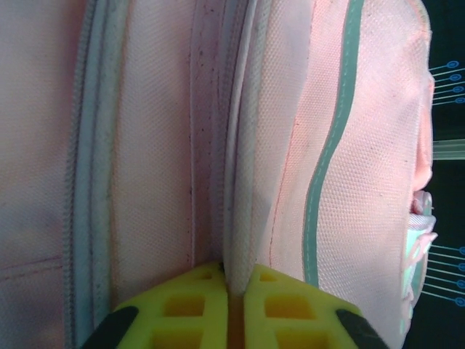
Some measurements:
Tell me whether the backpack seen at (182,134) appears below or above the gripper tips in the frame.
Above.
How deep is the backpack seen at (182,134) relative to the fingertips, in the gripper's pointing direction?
Roughly 24 millimetres.
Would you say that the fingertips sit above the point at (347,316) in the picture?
Yes.
